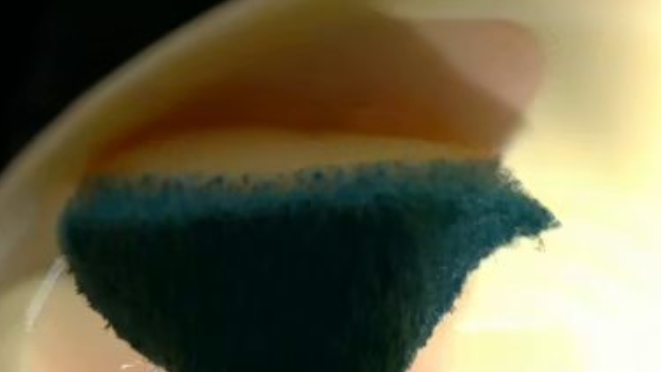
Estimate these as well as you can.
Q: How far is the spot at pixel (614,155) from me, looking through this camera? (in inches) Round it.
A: 4 inches
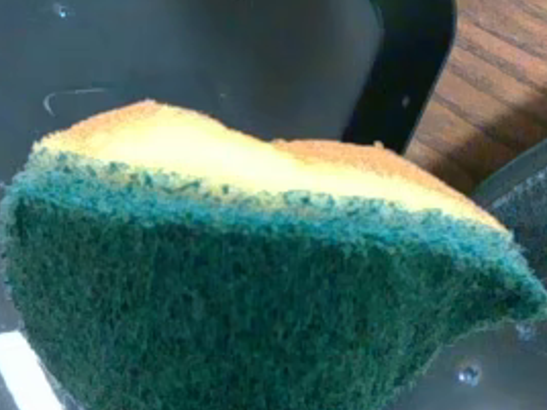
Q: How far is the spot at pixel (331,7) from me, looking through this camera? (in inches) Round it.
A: 9 inches
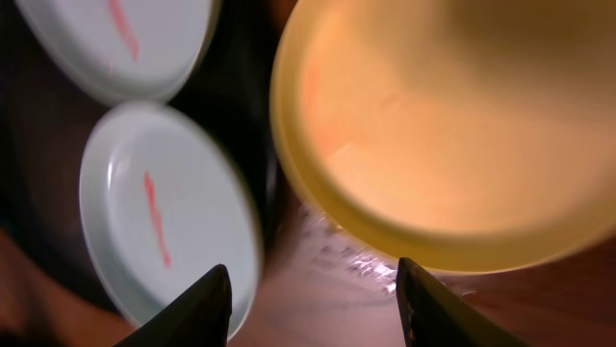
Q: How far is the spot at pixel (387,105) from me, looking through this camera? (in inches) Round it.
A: 7 inches
